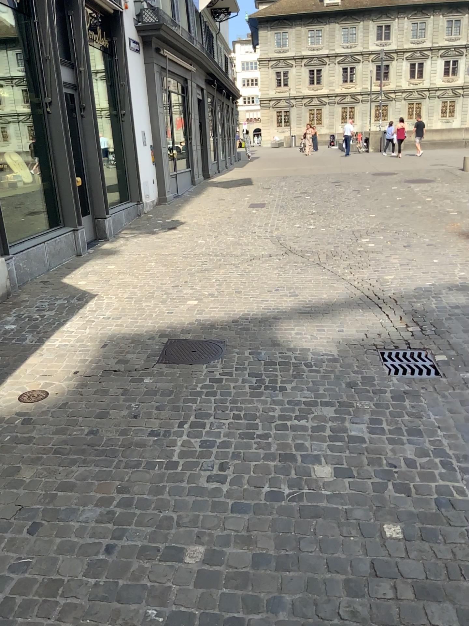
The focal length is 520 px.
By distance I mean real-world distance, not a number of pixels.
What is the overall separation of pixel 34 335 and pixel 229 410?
2171mm

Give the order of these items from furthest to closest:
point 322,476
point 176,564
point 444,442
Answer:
point 444,442, point 322,476, point 176,564

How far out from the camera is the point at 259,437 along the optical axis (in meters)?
2.97

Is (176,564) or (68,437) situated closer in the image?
(176,564)

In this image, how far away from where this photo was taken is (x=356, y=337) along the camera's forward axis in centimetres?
446

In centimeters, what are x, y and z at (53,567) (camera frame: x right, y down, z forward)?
(-71, 103, 206)

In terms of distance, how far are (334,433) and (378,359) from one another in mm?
1181

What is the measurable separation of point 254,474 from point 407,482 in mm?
752

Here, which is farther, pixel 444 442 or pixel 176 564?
pixel 444 442

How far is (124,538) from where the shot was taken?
2.21m

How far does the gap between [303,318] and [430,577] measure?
308 cm

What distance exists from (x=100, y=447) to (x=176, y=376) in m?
0.97

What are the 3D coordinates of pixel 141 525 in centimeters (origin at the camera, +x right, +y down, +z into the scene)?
(-40, 96, 228)

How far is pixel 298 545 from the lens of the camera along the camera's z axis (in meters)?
2.15

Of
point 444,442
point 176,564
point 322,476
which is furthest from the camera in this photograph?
point 444,442

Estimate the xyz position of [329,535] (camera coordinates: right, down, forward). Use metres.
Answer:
(0.41, 0.97, 2.20)

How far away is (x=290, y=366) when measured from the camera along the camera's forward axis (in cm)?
390

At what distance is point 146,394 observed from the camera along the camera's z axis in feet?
11.5

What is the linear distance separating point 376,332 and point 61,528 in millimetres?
3130

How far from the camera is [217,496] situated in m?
2.47

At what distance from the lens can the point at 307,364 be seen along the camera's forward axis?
3.94m

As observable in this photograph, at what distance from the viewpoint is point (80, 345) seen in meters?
4.30
